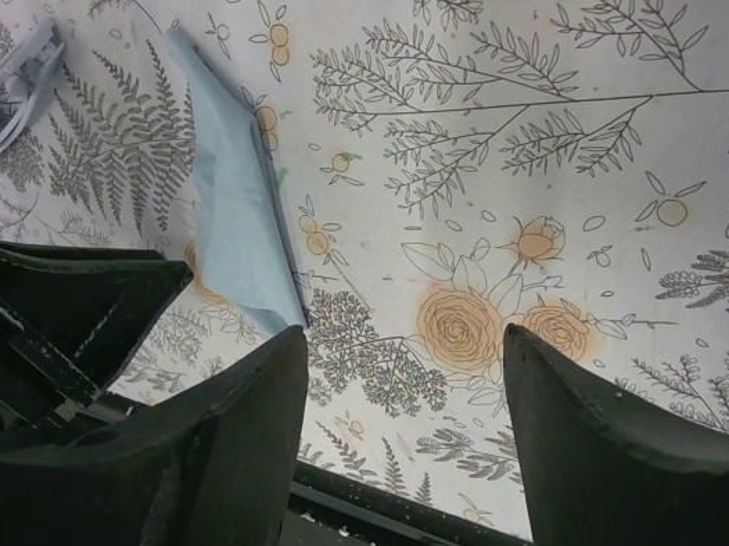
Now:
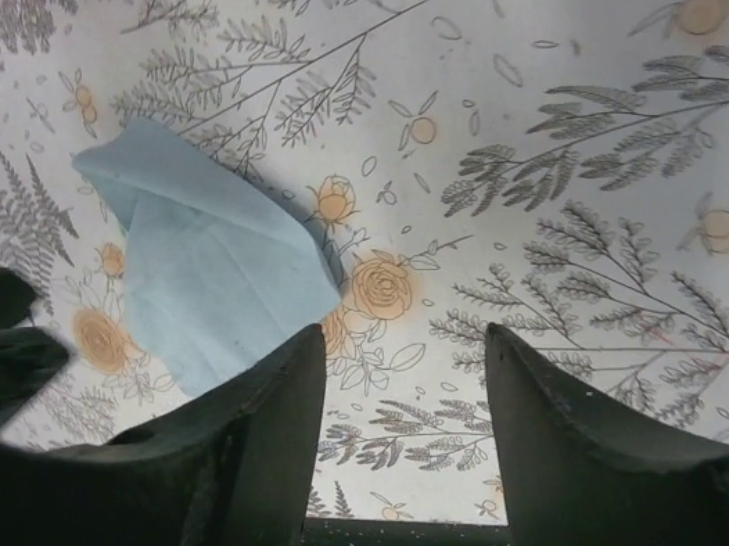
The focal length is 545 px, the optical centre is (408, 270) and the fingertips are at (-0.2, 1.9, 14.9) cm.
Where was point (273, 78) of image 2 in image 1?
[521, 100]
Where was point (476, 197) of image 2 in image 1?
[698, 292]
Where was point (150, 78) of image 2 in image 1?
[369, 46]
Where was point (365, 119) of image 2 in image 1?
[610, 178]
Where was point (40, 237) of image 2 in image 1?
[176, 154]
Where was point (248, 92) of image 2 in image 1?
[484, 103]
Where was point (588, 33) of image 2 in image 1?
out of view
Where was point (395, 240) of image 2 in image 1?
[590, 299]
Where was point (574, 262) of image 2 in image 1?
out of view
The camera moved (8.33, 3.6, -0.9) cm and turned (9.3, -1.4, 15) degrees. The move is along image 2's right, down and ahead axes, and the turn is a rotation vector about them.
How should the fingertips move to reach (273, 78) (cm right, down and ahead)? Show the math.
In image 1: (521, 100)
Lens distortion: small
Without the rotation = (521, 100) rotated by (-9.3, 1.4, -15) degrees = (495, 168)
Shift in x = 495 − 273 = 222 px
Pixels from centre = 495 − 408 = 87 px
Depth = (focal length × move right − pixels from centre × move ahead) / shift = (545 × 8.33 − 87 × (-0.9)) / 222 = (4539.85 − (-78.3)) / 222 = 4618.15 / 222 = 20.8 cm
Right of the camera = (x − centre x) × depth / focal length = (273 − 408) × 20.8 / 545 = -5.2 cm
Down from the camera = (y − centre y) × depth / focal length = (78 − 270) × 20.8 / 545 = -7.3 cm
Offset = (right, down, depth) − fingertips = (-5.2, -7.3, 20.8) − (-0.2, 1.9, 14.9) = (-5.0, -9.2, 5.9) cm
Between the fingers? no
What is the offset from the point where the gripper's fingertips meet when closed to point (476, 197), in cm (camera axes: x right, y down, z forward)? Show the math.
In image 1: (698, 292)
Lens distortion: small
Without the rotation = (698, 292) rotated by (-9.3, 1.4, -15) degrees = (725, 302)
Shift in x = 725 − 476 = 249 px
Pixels from centre = 725 − 408 = 317 px
Depth = (focal length × move right − pixels from centre × move ahead) / shift = (545 × 8.33 − 317 × (-0.9)) / 249 = (4539.85 − (-285.3)) / 249 = 4825.15 / 249 = 19.4 cm
Right of the camera = (x − centre x) × depth / focal length = (476 − 408) × 19.4 / 545 = 2.4 cm
Down from the camera = (y − centre y) × depth / focal length = (197 − 270) × 19.4 / 545 = -2.6 cm
Offset = (right, down, depth) − fingertips = (2.4, -2.6, 19.4) − (-0.2, 1.9, 14.9) = (2.6, -4.5, 4.5) cm
Between the fingers? no
